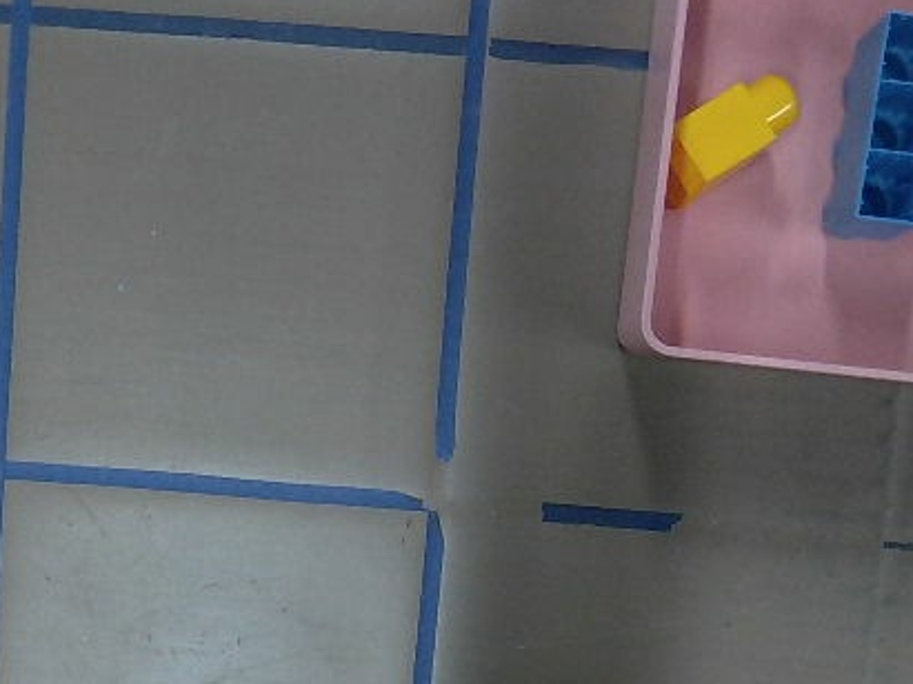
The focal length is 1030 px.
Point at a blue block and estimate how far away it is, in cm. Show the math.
Position in the image: (898, 78)
Opposite edges: (871, 236), (907, 13)
Apparent size = sqrt((907 - 871)^2 + (236 - 13)^2) = 226 px
True size: about 10.3 cm
Distance from the camera = focal length * true size / apparent size = 1030 * 10.3 / 226 = 46.9 cm
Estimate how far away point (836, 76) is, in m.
0.530
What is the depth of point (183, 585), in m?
0.558
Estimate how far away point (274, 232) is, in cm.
54.4
